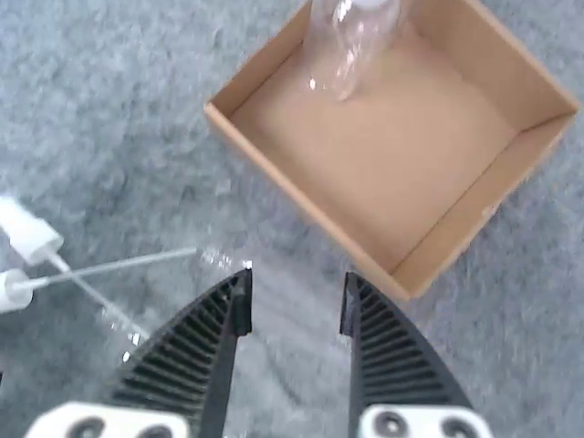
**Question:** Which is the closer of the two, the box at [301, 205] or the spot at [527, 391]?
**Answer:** the box at [301, 205]

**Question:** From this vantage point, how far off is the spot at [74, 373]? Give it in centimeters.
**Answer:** 25.6 centimeters

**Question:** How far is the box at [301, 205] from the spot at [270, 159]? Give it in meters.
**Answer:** 0.059 meters

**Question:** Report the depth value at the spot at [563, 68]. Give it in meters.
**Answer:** 0.306 meters

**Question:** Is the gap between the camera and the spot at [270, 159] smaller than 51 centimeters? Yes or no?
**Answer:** yes

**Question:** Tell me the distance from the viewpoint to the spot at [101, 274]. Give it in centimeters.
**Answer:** 26.2 centimeters

